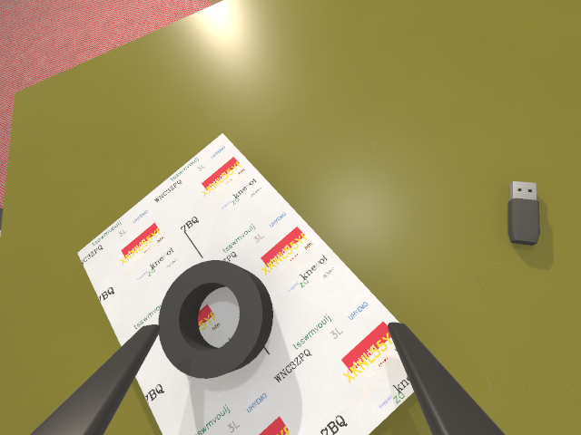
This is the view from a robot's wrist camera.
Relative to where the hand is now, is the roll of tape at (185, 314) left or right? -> left
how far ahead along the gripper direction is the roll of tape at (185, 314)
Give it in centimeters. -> 3.4cm
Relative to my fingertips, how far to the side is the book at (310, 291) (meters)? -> 0.017m right
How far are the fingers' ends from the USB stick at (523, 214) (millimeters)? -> 158mm
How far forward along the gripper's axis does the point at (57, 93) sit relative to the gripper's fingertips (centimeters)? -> 25.0cm
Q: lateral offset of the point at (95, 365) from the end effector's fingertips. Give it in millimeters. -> 128mm left
